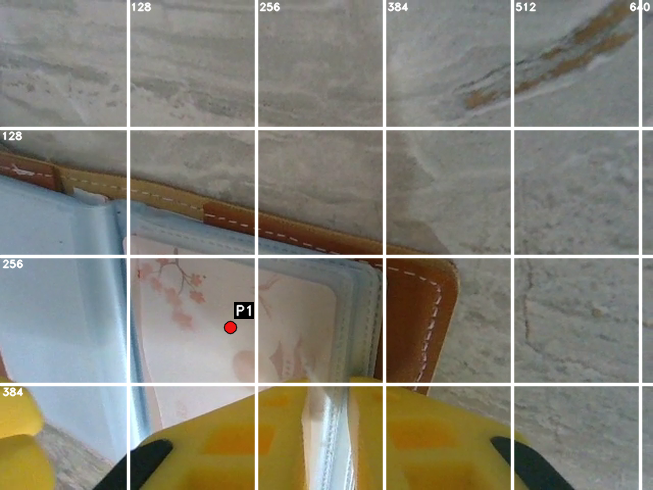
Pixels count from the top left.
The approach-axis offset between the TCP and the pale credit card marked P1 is 0.3 inches.
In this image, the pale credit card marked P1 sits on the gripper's left.
